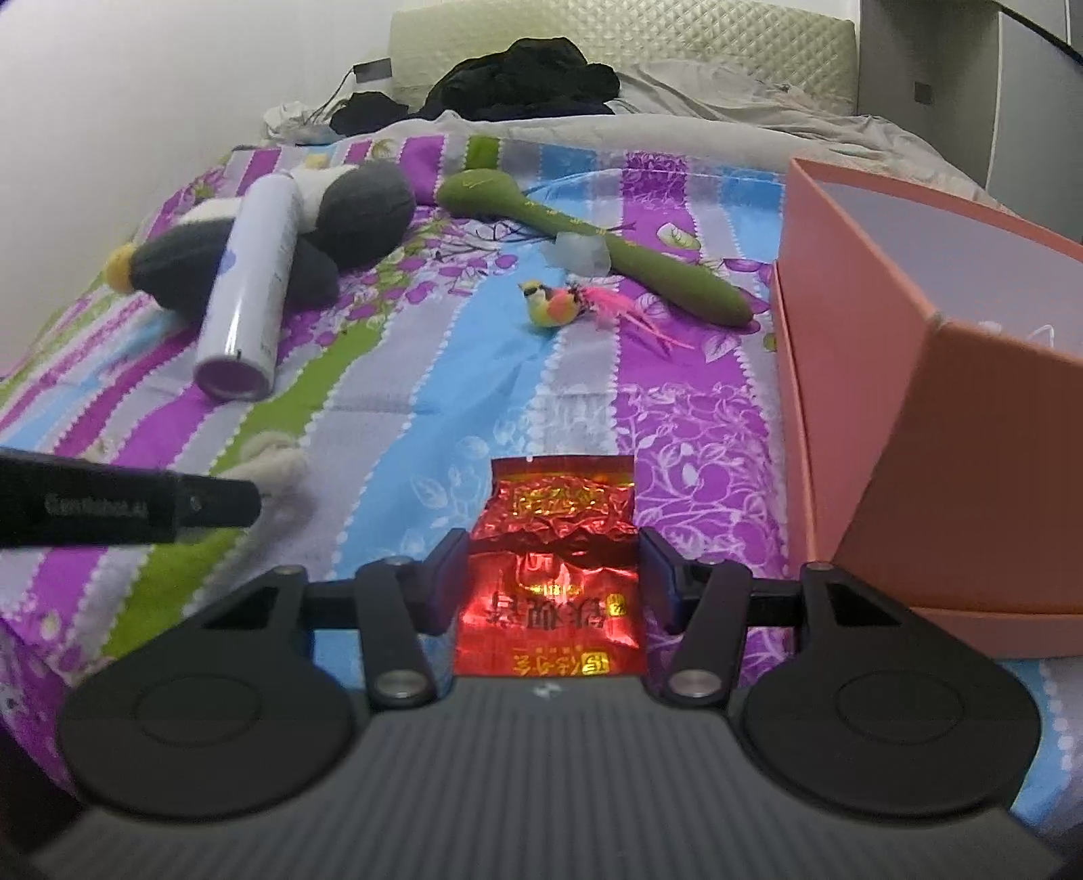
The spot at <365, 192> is eighty millimetres above the bed.
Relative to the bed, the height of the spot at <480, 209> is fifteen millimetres.
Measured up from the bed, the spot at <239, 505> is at thirty-one millimetres.
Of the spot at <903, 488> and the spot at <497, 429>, the spot at <497, 429> is lower.
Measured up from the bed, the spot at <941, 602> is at thirty-one millimetres.
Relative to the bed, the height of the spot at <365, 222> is fifty-three millimetres.
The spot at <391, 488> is zero millimetres above the bed.
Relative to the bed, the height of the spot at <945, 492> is seventy-four millimetres.
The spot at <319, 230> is sixty millimetres above the bed.
